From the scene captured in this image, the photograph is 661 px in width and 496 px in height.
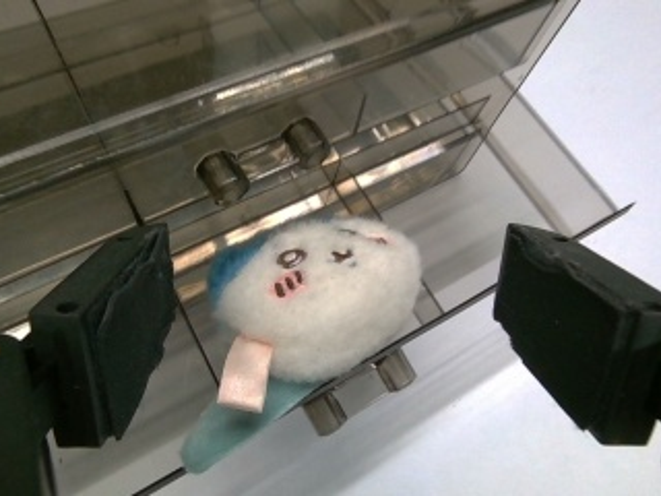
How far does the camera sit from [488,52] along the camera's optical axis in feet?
0.490

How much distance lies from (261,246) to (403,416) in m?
0.098

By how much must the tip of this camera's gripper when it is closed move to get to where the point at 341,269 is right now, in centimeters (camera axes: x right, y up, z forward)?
(-0.1, -0.4, 0.6)

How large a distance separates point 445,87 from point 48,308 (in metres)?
0.136

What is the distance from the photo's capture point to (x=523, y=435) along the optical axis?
18.3 centimetres

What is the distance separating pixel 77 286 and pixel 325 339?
0.195 ft

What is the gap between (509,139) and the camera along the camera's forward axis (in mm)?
186

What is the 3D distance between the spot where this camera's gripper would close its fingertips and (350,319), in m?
0.016

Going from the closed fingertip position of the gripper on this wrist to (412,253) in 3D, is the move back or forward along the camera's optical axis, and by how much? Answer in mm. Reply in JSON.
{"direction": "forward", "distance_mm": 22}

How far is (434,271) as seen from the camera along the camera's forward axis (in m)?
0.208

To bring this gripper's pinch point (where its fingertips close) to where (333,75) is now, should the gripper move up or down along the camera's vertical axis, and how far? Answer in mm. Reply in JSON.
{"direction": "up", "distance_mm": 47}

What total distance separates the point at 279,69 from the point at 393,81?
38 millimetres

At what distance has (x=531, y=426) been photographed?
0.184 metres

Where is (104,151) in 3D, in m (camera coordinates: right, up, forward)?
(-0.051, 0.022, 0.098)

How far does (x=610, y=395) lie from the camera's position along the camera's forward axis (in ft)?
0.246

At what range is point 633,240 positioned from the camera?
0.760 ft

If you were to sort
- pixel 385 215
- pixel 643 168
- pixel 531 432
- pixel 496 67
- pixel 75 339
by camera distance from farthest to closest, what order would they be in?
pixel 643 168
pixel 385 215
pixel 531 432
pixel 496 67
pixel 75 339

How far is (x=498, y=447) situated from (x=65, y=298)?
0.170 m

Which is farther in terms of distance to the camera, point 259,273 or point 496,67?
point 496,67

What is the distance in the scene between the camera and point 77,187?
99 millimetres

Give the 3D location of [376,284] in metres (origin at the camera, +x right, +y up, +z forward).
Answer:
(0.012, -0.010, 0.119)

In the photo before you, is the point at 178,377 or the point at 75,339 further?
the point at 178,377

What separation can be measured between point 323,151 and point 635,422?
89 millimetres

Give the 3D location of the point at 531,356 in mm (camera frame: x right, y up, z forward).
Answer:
(41, -22, 93)

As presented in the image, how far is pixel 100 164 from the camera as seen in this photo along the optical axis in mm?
98

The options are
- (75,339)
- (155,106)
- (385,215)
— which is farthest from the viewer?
(385,215)
